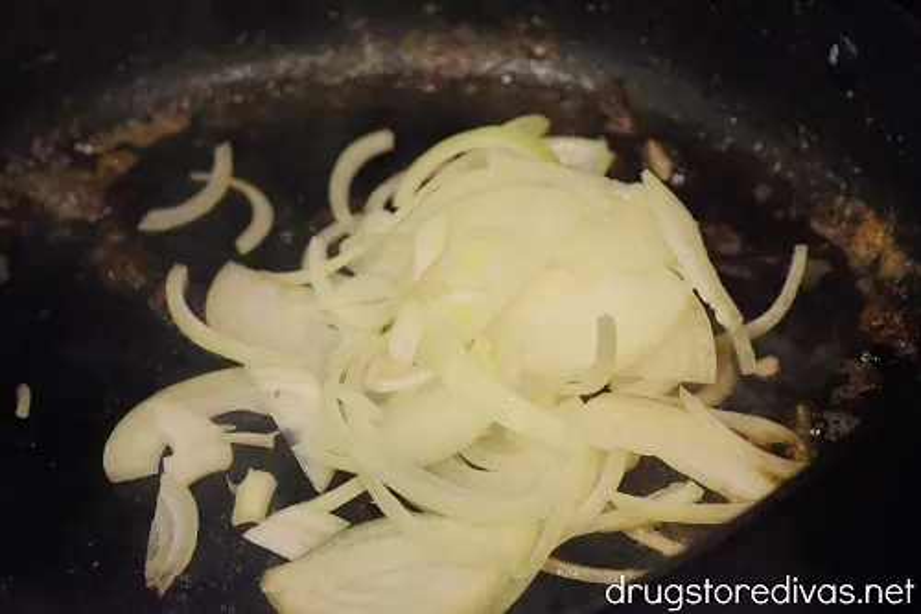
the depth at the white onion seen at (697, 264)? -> Approximately 0.453 m.
